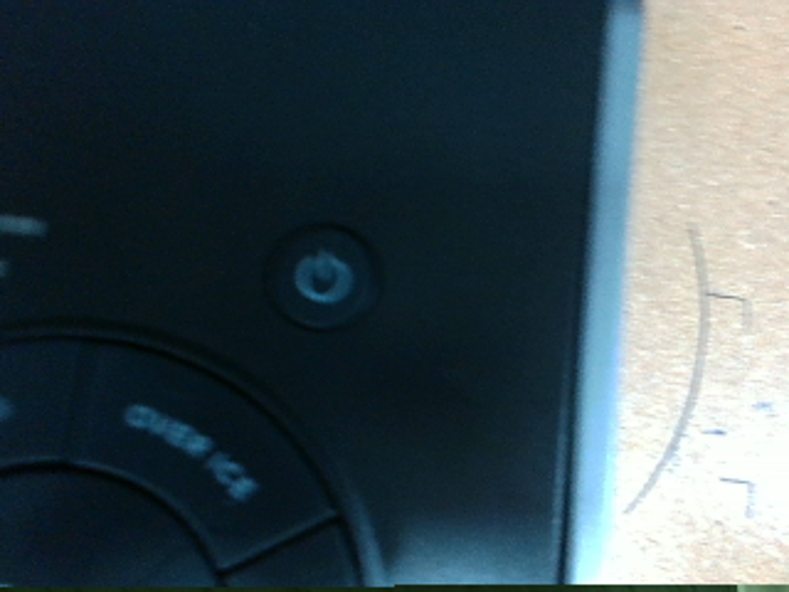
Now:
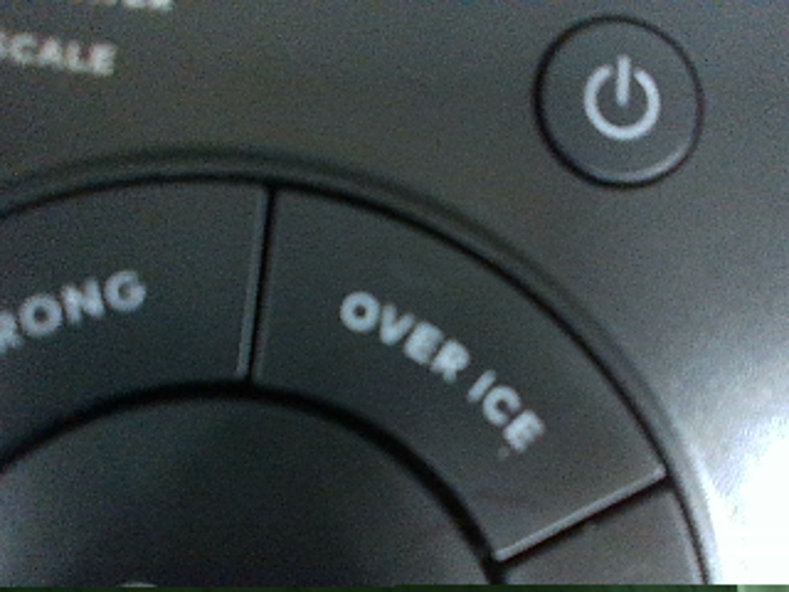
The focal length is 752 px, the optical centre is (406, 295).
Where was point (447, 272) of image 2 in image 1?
[198, 389]
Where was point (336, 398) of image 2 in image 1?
[121, 469]
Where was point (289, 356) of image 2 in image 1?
[93, 443]
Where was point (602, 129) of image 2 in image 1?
[308, 295]
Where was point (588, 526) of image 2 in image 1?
[281, 548]
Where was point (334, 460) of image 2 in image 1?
[118, 508]
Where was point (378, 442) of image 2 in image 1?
[147, 497]
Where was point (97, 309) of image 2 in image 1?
out of view
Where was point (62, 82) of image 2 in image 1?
out of view
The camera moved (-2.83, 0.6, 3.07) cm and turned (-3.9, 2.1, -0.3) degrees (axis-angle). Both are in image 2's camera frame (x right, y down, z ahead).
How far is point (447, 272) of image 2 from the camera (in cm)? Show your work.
Same point in image 1: (198, 389)
Lens distortion: small
With the camera's turn undone = (198, 389) rotated by (3.9, -2.1, 0.3) degrees = (169, 337)
Parallax in x = 169 - 447 = -278 px
Pixels from centre = 169 - 406 = -237 px
Depth = (focal length × move right - pixels from centre × move ahead) / parallax = (752 × (-2.83) - (-237) × 3.07) / (-278) = (-2128.16 - (-727.59)) / (-278) = -1400.57 / (-278) = 5.0 cm
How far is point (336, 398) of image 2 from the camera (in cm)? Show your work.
Same point in image 1: (121, 469)
Lens distortion: small
With the camera's turn undone = (121, 469) rotated by (3.9, -2.1, 0.3) degrees = (92, 416)
Parallax in x = 92 - 336 = -244 px
Pixels from centre = 92 - 406 = -314 px
Depth = (focal length × move right - pixels from centre × move ahead) / parallax = (752 × (-2.83) - (-314) × 3.07) / (-244) = (-2128.16 - (-963.98)) / (-244) = -1164.18 / (-244) = 4.8 cm
